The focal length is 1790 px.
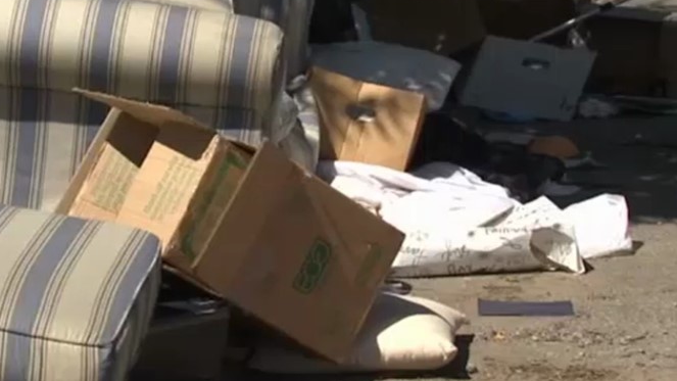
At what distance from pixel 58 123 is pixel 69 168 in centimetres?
14

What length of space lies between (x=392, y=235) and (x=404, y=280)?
0.78 m

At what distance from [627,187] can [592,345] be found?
196 centimetres

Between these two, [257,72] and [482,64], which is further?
[482,64]

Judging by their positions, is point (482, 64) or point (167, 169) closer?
point (167, 169)

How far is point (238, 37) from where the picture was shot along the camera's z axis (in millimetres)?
4897

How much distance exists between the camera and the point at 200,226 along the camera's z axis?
451cm

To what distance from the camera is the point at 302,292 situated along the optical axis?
185 inches

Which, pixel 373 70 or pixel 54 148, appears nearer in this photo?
pixel 54 148

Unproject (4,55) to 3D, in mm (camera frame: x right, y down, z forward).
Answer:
(-921, -372, 4896)

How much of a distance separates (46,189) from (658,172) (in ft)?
9.96

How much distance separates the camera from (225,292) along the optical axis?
4543 millimetres

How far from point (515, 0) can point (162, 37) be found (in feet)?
13.1

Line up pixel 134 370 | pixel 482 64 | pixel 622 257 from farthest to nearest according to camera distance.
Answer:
pixel 482 64, pixel 622 257, pixel 134 370

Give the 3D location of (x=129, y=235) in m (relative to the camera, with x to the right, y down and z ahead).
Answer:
(-0.51, 0.11, 4.36)

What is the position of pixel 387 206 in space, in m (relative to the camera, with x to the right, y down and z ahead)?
(0.16, 0.05, 6.03)

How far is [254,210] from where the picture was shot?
4588 millimetres

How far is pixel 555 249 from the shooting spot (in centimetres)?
574

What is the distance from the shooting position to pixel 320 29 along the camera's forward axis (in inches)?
316

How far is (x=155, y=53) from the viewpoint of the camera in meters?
4.90

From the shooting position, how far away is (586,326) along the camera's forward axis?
5.26 m

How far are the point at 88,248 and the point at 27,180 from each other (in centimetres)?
91

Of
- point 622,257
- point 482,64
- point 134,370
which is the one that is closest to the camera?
point 134,370
